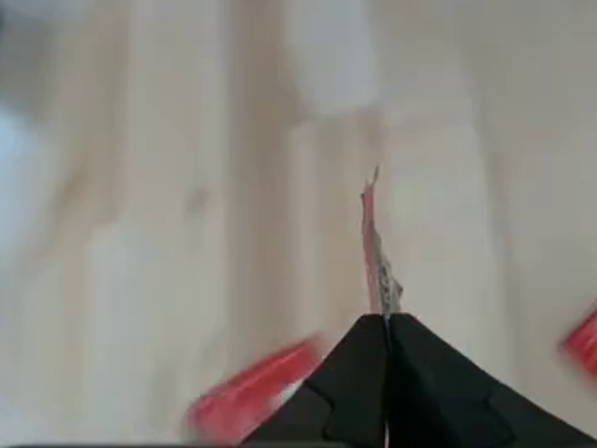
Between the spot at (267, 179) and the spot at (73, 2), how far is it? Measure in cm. roughly 21.0cm
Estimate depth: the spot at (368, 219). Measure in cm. Somewhere near 23.8cm.
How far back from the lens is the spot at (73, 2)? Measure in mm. It's roughly 376mm from the lens.
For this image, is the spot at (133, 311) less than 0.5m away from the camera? yes
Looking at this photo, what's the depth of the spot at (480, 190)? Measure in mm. Close to 219mm.
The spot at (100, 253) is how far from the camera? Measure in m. Estimated at 0.304m.
